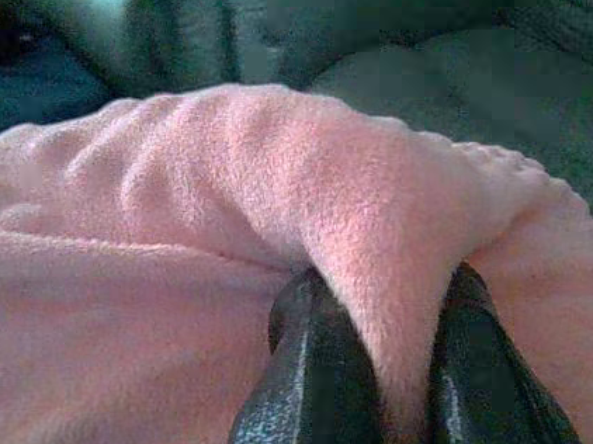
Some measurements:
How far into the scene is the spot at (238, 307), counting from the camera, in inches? 4.0
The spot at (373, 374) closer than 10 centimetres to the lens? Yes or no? yes
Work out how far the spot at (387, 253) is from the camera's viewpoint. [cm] 6.9
